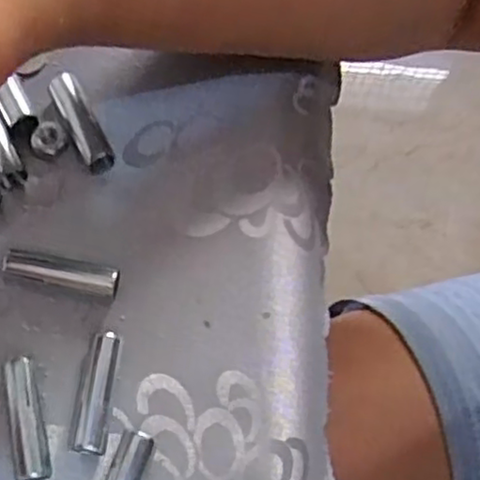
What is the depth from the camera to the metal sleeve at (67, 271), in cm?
23.3
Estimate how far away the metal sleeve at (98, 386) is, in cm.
22.1
